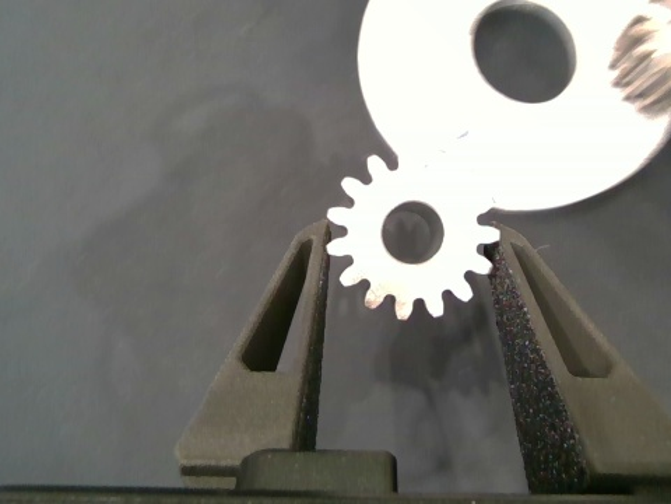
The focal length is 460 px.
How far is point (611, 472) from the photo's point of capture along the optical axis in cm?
6.1

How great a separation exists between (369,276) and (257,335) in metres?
0.033

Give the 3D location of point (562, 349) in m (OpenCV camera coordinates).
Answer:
(0.045, 0.019, 0.086)

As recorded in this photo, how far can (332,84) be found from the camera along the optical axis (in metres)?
0.209

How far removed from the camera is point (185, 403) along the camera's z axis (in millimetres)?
197

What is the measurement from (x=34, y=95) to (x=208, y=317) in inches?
5.24

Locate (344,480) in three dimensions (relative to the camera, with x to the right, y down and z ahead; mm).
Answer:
(1, 30, 60)

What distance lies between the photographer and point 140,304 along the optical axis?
0.204m

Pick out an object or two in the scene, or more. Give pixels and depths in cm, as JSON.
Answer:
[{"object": "disc", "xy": [427, 84], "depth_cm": 20.2}]

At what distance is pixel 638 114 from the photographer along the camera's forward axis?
0.626 ft

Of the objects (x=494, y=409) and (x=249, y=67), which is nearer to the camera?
(x=494, y=409)

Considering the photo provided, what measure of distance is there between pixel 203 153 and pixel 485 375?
0.159 meters

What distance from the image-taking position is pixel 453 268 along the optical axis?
10.6 cm

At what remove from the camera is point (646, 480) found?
0.198 feet

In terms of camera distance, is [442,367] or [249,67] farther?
[249,67]

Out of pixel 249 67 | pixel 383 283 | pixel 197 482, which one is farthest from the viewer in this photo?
pixel 249 67

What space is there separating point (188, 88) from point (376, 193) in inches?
5.69

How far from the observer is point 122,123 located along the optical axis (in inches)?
8.44
